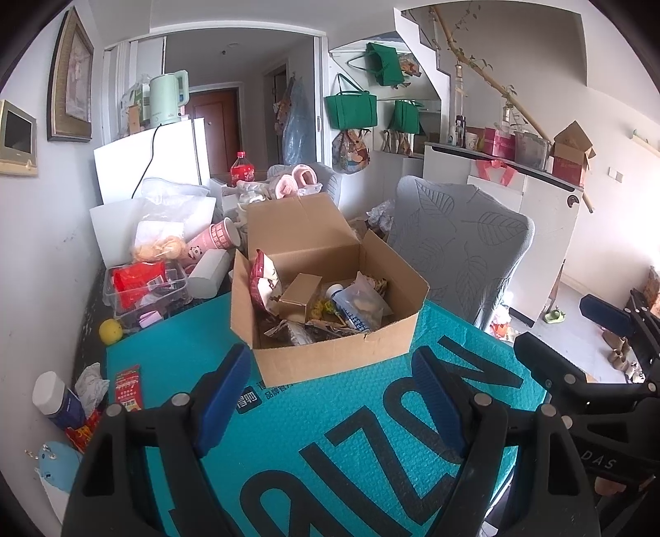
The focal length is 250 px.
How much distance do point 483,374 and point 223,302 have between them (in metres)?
0.509

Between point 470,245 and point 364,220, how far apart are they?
154.9 centimetres

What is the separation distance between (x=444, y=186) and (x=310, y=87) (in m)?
1.761

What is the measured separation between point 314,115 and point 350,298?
196.9cm

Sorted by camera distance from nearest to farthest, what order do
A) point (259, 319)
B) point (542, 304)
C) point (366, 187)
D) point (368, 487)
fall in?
point (368, 487) < point (259, 319) < point (542, 304) < point (366, 187)

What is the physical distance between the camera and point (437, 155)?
5.043 ft

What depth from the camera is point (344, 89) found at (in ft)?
5.674

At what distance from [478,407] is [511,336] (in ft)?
5.506

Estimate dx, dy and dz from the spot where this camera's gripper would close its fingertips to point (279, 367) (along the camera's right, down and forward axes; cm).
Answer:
(-6.5, 8.1, 18.5)

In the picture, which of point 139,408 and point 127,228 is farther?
point 127,228

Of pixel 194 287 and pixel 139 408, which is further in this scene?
pixel 194 287

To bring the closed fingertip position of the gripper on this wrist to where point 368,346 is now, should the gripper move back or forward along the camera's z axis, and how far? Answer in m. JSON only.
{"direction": "forward", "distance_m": 0.205}

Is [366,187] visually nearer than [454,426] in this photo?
No

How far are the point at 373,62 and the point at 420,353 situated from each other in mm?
2570

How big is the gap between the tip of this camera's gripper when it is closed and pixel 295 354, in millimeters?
189

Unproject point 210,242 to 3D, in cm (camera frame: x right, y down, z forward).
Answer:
(-30.5, -9.5, 59.7)

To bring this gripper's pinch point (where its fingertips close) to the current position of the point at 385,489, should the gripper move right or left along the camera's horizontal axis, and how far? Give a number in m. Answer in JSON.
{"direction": "right", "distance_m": 0.064}

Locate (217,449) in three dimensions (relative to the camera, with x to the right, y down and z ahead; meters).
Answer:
(-0.144, 0.219, 0.250)

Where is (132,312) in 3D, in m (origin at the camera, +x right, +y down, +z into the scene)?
(-0.414, 0.069, 0.411)

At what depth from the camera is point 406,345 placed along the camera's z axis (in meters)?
0.374

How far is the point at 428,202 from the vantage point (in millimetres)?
680

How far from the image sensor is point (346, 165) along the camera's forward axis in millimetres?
2023

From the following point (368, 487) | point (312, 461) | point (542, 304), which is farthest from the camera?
point (542, 304)

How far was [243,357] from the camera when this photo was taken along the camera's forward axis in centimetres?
11.0

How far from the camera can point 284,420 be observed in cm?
29.5

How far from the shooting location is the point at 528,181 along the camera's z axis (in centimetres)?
107.3

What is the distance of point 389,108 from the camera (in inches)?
81.05
